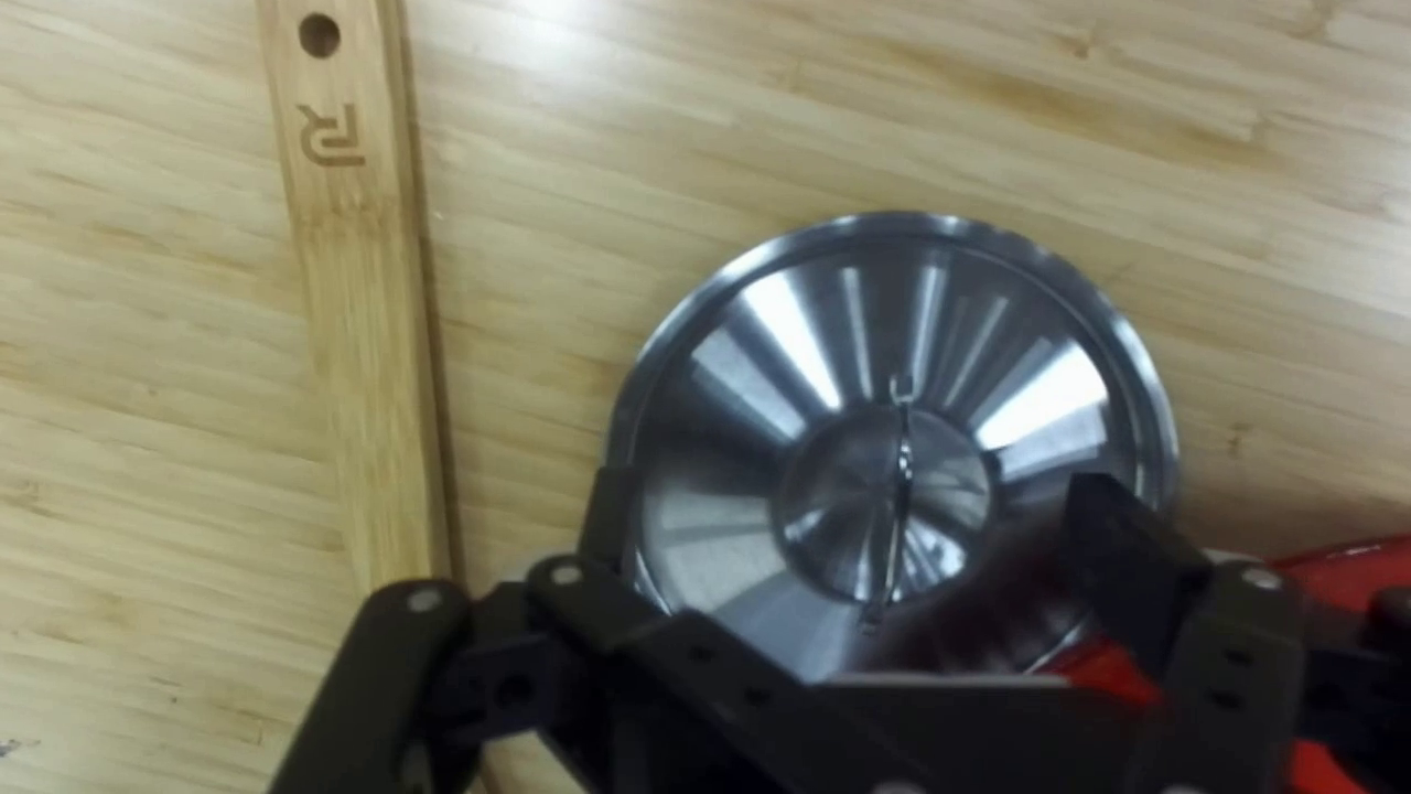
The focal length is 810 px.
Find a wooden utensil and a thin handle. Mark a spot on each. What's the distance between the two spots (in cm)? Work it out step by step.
Wooden utensil: at (358, 298), depth ≈ 15.9 cm
Thin handle: at (904, 471), depth ≈ 16.4 cm
Offset in the image plane ≈ 11.4 cm
Depth offset = 16.4 - 15.9 = 0.5 cm
Total distance = √(offset in the image plane² + depth offset²) = √(11.4² + 0.5²) = 11.4 cm
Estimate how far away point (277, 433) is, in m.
0.180
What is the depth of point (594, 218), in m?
0.164
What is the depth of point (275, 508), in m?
0.184
